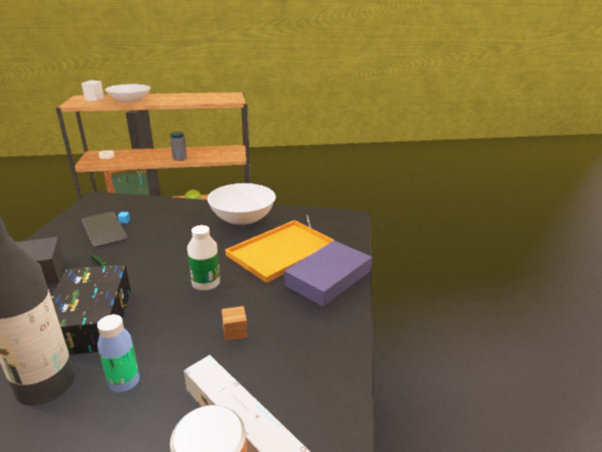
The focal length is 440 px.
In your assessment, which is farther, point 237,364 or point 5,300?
point 237,364

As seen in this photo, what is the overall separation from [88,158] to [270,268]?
1591 millimetres

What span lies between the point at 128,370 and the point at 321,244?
0.491 meters

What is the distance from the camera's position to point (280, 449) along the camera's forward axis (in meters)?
0.499

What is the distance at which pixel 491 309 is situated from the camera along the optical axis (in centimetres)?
203.3

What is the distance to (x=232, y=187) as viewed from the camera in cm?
112.0

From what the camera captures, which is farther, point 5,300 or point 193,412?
point 5,300

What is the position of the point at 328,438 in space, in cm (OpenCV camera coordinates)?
(3.5, 27.0, 55.6)

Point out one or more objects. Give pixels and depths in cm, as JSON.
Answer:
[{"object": "bowl", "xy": [241, 201], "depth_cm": 112.5}, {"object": "tray", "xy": [277, 250], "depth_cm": 94.9}, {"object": "block", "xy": [234, 323], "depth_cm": 69.4}, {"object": "box", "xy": [88, 303], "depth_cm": 69.2}]

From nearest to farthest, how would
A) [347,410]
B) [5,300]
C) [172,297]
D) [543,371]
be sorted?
[5,300], [347,410], [172,297], [543,371]

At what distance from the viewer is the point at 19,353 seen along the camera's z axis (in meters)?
0.548

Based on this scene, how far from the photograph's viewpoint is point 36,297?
53.8 centimetres

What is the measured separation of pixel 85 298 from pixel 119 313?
0.196ft

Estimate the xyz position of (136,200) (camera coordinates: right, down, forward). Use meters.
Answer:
(-0.437, -0.069, 1.164)

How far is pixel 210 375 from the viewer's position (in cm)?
59.3

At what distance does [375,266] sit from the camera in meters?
2.336

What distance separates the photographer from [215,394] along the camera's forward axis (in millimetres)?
565

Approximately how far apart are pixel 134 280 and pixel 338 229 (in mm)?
466
